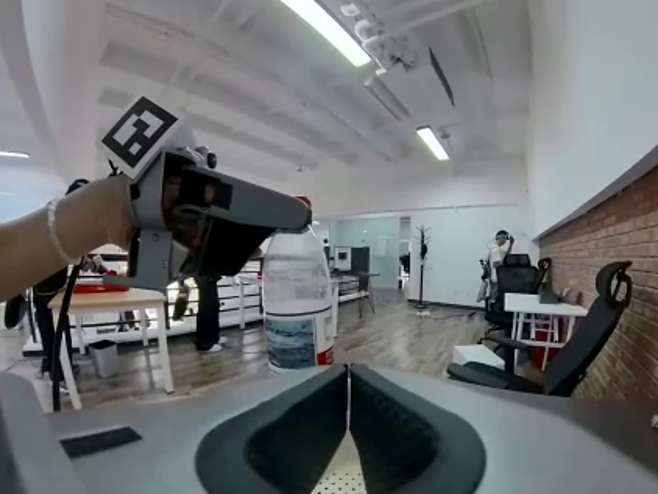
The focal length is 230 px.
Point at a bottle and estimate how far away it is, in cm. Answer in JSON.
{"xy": [295, 268], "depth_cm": 19.3}
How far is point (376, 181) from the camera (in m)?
5.800
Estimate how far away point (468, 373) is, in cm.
79.8
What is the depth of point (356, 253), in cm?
446.6
